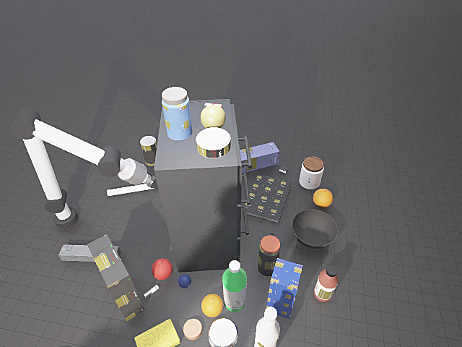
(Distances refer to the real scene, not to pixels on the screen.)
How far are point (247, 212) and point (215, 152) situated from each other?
21.17 inches

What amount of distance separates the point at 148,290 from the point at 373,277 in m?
0.732

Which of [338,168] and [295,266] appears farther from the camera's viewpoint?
[338,168]

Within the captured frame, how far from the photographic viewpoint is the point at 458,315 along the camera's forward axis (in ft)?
3.397

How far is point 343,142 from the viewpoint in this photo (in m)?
1.609

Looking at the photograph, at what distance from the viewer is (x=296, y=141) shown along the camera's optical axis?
162.0 cm

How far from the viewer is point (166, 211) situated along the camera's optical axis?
3.001 feet

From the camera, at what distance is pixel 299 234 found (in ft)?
4.054

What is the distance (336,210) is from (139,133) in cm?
98.0

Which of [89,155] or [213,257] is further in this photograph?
[213,257]

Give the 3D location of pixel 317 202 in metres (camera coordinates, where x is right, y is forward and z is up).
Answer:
(0.331, 1.300, -0.108)

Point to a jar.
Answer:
(268,254)

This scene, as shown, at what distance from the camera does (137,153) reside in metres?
1.567

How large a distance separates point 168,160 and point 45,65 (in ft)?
5.922

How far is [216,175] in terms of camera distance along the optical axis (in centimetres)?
83.1

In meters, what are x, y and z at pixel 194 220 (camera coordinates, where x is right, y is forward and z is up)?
(-0.101, 0.952, -0.132)

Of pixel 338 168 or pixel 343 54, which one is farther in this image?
pixel 343 54

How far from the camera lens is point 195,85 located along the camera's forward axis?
1980 millimetres
